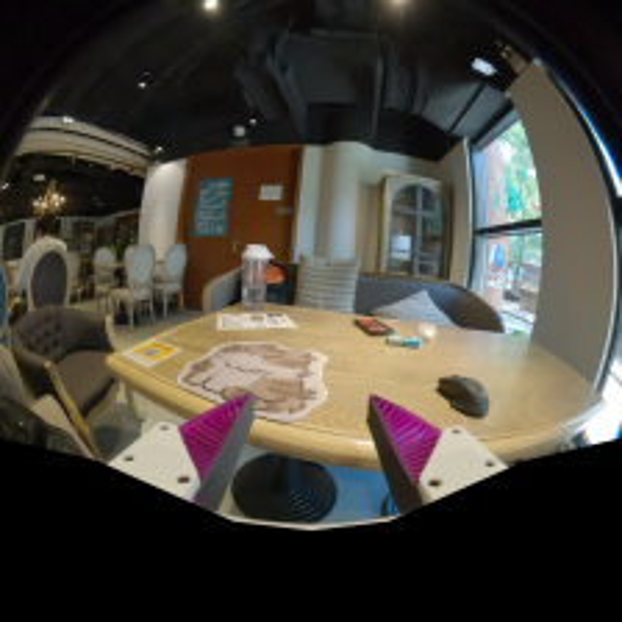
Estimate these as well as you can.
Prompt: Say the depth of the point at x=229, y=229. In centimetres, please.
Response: 320.2 cm.

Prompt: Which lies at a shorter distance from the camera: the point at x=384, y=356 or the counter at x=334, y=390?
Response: The counter at x=334, y=390.

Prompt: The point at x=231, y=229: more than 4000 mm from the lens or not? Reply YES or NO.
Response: NO.

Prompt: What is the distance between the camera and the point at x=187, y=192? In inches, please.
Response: 120.7 in.

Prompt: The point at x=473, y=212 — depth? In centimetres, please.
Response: 189.7 cm.

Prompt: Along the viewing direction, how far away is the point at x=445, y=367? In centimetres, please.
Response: 45.8 cm.

